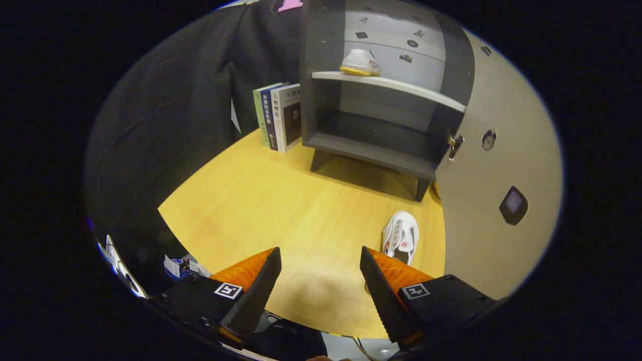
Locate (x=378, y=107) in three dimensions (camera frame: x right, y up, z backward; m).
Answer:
(0.195, 0.338, -0.515)

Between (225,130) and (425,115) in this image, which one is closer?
(425,115)

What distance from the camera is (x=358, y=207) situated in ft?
1.313

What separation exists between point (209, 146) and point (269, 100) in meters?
0.519

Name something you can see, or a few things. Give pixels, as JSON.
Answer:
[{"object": "open cabinet door", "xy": [494, 200]}]

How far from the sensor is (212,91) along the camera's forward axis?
19.98 inches

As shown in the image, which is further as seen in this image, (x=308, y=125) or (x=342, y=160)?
(x=342, y=160)

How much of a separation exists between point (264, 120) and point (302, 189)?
0.285m

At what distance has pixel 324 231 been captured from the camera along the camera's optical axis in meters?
0.354

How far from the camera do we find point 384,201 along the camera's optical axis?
412 mm

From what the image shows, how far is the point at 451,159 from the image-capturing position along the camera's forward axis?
0.791ft

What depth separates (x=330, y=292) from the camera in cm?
24.9

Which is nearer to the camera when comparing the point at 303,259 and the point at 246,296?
the point at 246,296

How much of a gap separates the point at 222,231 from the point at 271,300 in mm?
220

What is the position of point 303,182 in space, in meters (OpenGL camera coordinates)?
(-0.061, 0.014, -0.462)

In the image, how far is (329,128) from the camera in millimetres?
450

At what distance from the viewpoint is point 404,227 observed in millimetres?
296

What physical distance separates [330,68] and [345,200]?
1.345ft
